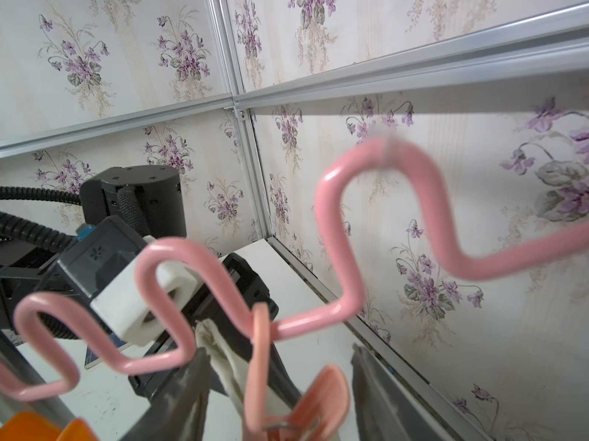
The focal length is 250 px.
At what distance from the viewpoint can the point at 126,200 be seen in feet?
0.561

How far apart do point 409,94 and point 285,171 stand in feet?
1.165

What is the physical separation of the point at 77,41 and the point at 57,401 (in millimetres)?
645

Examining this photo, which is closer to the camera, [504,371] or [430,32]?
[430,32]

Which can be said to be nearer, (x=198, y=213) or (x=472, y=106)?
(x=472, y=106)

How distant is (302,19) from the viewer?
39.3 cm

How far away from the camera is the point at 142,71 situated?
553 mm

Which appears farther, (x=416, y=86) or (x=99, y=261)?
(x=416, y=86)

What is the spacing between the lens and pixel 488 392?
31.8 cm

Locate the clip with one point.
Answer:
[306,405]

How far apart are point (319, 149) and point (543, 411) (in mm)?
420

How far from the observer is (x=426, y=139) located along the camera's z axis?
292 millimetres

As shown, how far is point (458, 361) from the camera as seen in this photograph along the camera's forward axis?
34.0 cm

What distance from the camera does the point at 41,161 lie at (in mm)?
510

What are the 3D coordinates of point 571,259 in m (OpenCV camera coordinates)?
(0.228, 0.030, 0.223)

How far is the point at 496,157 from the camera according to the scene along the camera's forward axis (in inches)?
9.55

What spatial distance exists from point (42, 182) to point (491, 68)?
2.577ft

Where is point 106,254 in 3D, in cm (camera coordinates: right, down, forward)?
(-8.0, 1.3, 10.0)
